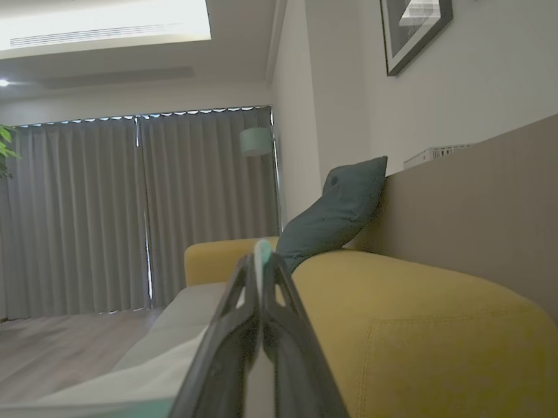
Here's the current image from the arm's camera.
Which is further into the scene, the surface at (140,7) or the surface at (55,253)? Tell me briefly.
Probably the surface at (55,253).
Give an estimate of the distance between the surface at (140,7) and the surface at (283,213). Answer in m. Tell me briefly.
About 2.17 m.
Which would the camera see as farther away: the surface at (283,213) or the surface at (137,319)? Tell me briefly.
It would be the surface at (283,213).
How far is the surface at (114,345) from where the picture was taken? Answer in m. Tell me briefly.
Its depth is about 2.31 m.
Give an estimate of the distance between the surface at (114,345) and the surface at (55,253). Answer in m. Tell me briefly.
Around 1.71 m.
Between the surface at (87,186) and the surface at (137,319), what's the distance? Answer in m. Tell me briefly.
Straight line: 1.55 m.
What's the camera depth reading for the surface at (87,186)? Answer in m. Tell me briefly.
The surface at (87,186) sits about 3.52 m away.
